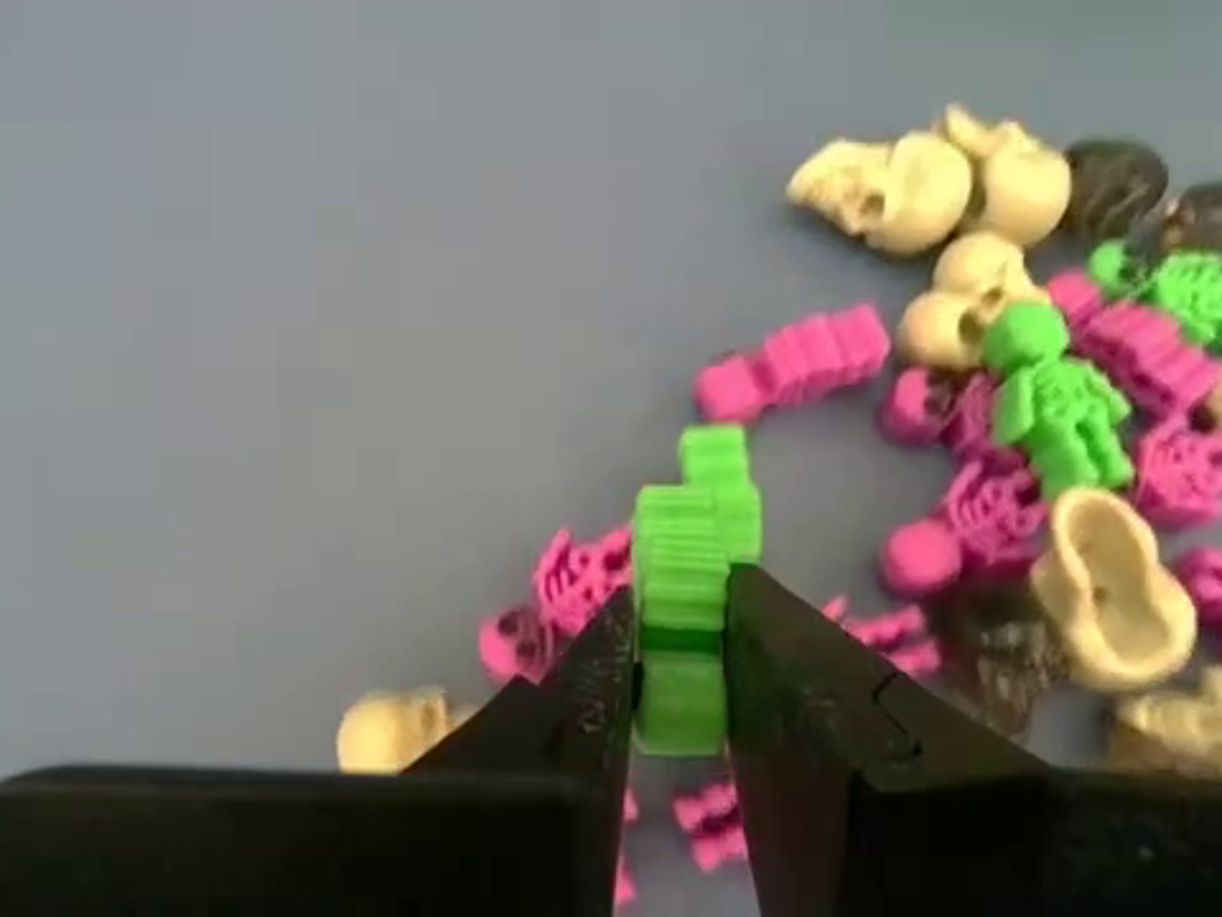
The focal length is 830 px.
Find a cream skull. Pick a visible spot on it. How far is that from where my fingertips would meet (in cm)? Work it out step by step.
Where the fingertips would meet: pixel (644, 611), depth ≈ 11.0 cm
Cream skull: pixel (892, 189), depth ≈ 15.9 cm
Ahead = object depth - fingertip depth = 15.9 - 11.0 = 4.9 cm
Right of the fingertips ≈ 5.3 cm
Down from the fingertips ≈ -7.3 cm
Straight-line distance = √(ahead² + right² + down²) = √(4.9² + 5.3² + (-7.3)²) = 10.3 cm
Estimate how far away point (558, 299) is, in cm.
16.5
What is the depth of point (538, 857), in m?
0.036
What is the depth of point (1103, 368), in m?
0.152
